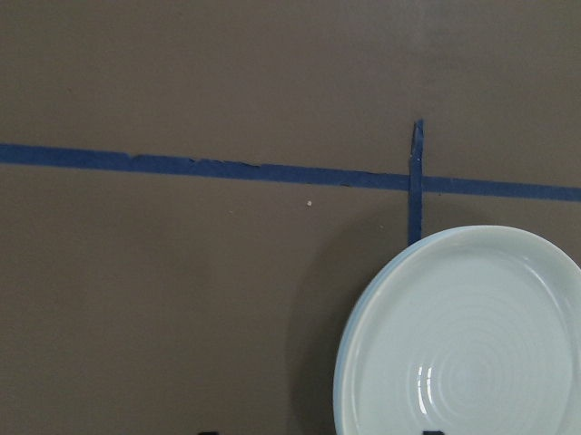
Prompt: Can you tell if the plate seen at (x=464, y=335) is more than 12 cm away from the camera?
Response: yes

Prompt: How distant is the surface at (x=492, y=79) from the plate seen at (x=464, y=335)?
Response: 16.8 cm

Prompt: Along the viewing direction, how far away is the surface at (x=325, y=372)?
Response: 24.9 cm

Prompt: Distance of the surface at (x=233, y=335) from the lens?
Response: 23.6 cm

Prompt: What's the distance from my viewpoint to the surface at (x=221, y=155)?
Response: 23.7 cm

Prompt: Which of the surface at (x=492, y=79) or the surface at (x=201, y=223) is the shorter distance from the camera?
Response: the surface at (x=201, y=223)

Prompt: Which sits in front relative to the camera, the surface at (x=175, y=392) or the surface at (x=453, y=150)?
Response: the surface at (x=175, y=392)

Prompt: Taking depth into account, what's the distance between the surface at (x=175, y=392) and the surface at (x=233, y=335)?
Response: 4.2 cm

